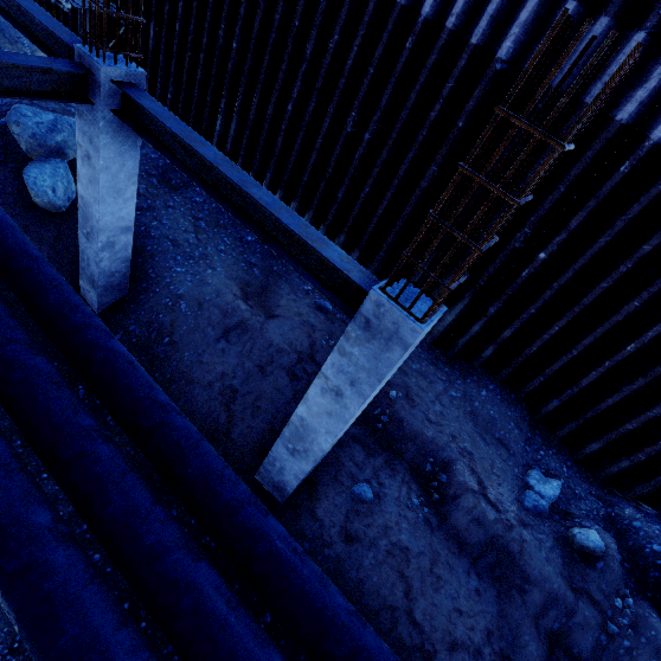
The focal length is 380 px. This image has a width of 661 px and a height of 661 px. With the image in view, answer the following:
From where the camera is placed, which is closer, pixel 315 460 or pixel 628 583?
pixel 315 460

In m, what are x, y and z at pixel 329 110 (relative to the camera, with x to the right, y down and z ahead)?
(-0.02, -4.53, 7.74)

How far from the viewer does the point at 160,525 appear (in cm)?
400

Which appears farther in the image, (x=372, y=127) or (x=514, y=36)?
(x=372, y=127)

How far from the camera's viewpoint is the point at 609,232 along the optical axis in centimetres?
594

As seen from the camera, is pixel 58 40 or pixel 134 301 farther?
pixel 134 301

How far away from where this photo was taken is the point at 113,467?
164 inches

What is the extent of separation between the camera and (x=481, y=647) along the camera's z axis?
17.3ft

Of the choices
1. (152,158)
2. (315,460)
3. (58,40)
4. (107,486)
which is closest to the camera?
(107,486)

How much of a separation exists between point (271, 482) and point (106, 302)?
4.71 metres

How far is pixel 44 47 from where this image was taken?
213 inches

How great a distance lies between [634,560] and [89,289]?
10.5 metres

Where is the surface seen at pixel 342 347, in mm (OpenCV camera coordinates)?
(125, 176, 3949)

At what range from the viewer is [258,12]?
7827 mm

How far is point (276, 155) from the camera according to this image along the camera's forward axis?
350 inches

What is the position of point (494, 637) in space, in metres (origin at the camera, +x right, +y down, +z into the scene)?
(2.27, 4.26, 5.39)

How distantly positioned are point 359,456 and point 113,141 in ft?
20.0

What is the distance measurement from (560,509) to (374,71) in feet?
27.8

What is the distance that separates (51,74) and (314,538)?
6.98 m

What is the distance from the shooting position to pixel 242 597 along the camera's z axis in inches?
200

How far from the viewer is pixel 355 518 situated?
19.2ft

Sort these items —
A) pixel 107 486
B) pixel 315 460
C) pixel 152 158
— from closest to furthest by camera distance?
1. pixel 107 486
2. pixel 315 460
3. pixel 152 158

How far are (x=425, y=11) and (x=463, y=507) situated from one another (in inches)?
316
